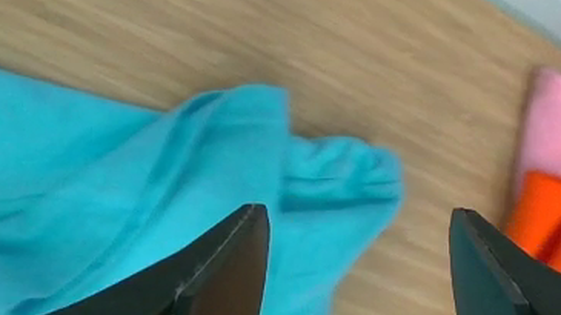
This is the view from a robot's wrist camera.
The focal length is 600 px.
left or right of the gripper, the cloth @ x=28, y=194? Confirmed: left.
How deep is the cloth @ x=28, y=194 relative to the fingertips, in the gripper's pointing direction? 0.061m forward.
